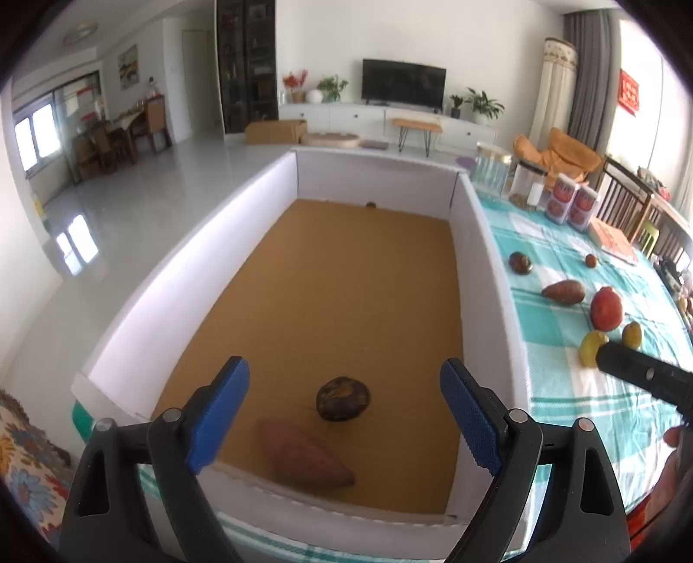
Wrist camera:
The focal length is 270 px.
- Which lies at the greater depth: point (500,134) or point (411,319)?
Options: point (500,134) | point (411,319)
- point (500,134)
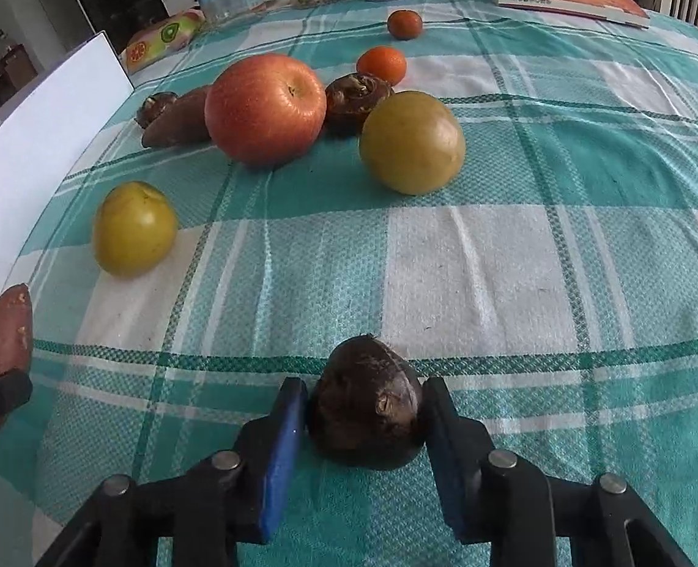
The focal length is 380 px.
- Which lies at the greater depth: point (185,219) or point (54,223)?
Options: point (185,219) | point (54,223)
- point (54,223)
